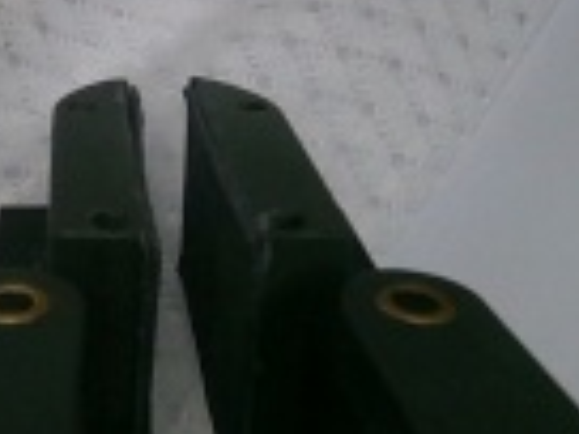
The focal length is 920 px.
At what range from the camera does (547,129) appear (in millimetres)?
144

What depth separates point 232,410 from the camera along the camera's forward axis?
3.18 inches

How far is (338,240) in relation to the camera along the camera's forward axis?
0.075m

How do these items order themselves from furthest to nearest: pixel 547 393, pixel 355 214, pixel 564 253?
pixel 564 253
pixel 355 214
pixel 547 393

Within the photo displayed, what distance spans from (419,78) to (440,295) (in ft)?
0.142

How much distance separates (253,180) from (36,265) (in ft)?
0.065

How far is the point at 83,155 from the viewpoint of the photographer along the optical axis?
82 mm

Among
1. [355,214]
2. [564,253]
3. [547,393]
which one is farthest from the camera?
[564,253]

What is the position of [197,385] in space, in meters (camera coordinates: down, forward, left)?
(0.016, 0.092, 0.009)

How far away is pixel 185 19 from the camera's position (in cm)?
11.2

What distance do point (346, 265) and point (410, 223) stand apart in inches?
1.34

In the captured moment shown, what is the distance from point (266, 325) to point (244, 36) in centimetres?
4.4

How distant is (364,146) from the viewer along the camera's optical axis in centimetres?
10.6

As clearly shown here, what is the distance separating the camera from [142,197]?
78 mm

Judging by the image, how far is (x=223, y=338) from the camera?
82 millimetres

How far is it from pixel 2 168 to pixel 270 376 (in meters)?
0.038

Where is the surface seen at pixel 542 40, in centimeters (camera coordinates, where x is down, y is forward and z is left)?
(-2.7, 14.8, -3.6)

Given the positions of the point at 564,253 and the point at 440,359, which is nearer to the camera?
the point at 440,359

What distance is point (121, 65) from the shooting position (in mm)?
106

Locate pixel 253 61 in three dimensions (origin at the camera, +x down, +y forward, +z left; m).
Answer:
(-0.018, 0.105, 0.004)

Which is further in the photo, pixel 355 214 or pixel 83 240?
pixel 355 214

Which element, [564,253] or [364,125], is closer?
[364,125]

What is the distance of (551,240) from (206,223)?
0.066 m
